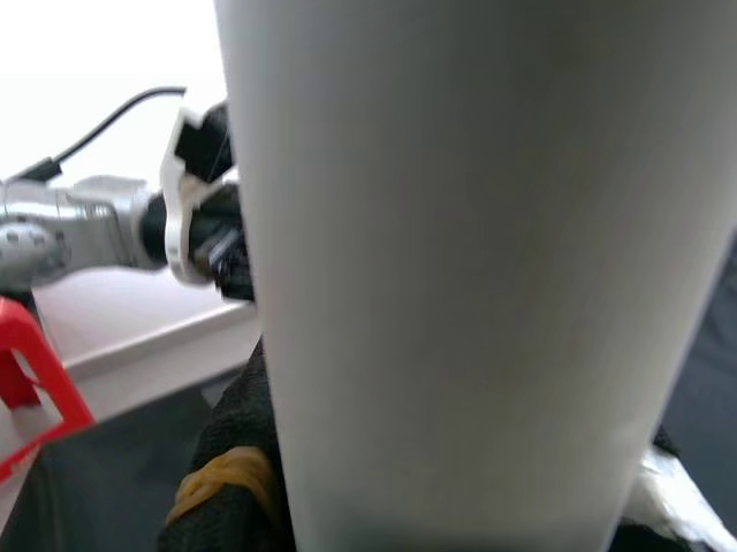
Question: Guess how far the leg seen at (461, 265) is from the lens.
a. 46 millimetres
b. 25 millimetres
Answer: a.

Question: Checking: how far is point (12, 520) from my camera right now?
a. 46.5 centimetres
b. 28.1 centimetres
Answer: b.

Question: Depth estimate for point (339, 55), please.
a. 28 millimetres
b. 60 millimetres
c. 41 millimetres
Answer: c.

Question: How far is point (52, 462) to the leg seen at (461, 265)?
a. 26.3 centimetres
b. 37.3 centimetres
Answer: b.

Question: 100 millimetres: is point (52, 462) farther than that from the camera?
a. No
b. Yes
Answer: b.

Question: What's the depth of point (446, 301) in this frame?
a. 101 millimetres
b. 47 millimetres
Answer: b.

